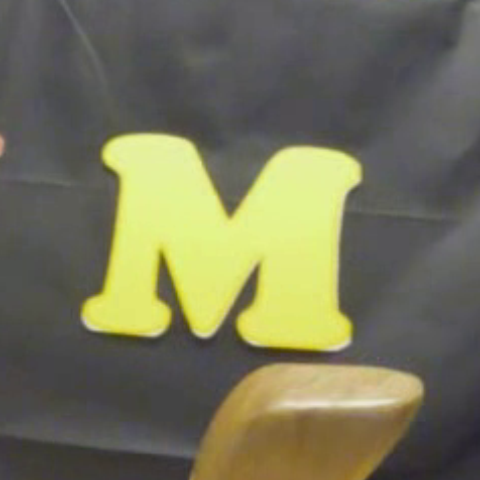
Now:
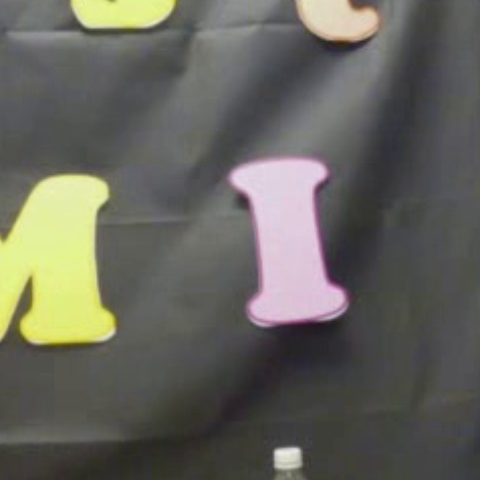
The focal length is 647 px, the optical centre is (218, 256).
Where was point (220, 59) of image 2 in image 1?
out of view
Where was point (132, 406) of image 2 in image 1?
hidden
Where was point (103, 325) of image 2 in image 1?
[338, 333]
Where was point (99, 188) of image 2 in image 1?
[350, 168]
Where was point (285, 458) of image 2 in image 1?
out of view
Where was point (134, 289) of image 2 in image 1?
[377, 293]
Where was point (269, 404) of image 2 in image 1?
out of view
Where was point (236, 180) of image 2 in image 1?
out of view
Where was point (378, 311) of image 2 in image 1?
out of view
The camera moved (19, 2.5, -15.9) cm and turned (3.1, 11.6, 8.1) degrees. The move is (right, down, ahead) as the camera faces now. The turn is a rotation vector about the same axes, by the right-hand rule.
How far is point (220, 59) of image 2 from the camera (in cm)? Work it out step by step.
Same point in image 1: out of view, so can't triangulate
Depth by eye ≈ 115.3 cm
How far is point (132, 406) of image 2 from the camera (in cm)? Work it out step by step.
Same point in image 1: hidden, so can't triangulate
Depth by eye ≈ 97.5 cm
